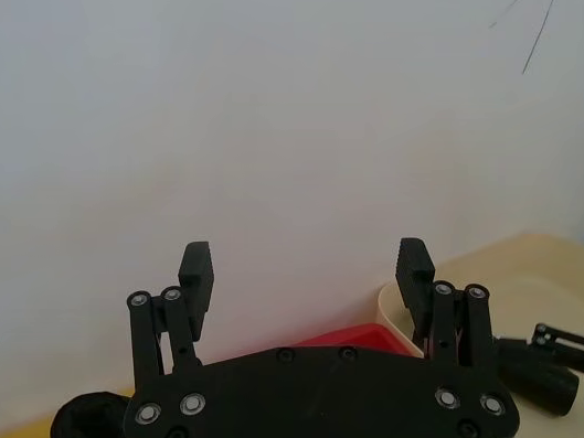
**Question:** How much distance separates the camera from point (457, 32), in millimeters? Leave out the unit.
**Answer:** 369

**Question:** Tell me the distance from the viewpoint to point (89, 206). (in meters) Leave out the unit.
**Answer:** 0.257

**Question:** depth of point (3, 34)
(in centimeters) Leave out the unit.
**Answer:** 19.8

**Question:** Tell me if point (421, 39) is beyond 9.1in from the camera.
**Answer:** yes

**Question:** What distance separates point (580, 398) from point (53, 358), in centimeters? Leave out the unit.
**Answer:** 53.1

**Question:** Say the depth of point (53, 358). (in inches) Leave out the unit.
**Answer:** 11.1

